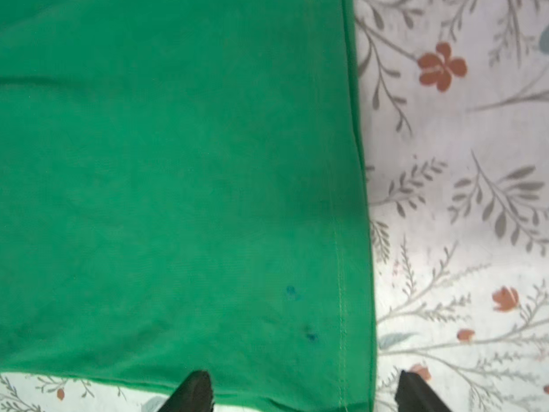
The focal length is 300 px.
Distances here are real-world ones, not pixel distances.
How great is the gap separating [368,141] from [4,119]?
21.5 cm

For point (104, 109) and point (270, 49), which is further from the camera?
point (104, 109)

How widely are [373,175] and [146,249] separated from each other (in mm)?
136

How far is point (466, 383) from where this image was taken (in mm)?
141

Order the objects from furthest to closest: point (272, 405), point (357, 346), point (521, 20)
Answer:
point (272, 405) → point (357, 346) → point (521, 20)

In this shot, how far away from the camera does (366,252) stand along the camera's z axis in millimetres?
147

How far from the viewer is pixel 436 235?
0.14 meters

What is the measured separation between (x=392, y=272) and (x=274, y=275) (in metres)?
0.06

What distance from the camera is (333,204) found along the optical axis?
147 mm

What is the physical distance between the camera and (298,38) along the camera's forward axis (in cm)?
14.0

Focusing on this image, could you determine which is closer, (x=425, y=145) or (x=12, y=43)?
(x=425, y=145)

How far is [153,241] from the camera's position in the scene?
181 mm

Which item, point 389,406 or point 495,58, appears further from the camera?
point 389,406

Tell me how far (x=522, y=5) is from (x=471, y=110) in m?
0.04

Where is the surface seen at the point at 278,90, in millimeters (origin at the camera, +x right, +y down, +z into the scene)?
(3, -52, 147)

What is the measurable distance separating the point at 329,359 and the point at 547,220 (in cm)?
12.2

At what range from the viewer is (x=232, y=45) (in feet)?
0.49

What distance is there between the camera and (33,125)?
0.19m

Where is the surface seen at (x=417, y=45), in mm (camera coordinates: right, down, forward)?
(63, -65, 125)

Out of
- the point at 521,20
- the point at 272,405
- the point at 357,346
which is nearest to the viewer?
the point at 521,20

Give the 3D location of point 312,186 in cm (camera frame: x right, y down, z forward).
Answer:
(2.0, -0.9, 14.9)

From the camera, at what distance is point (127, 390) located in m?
0.22

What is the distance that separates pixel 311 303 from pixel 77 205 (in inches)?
5.95
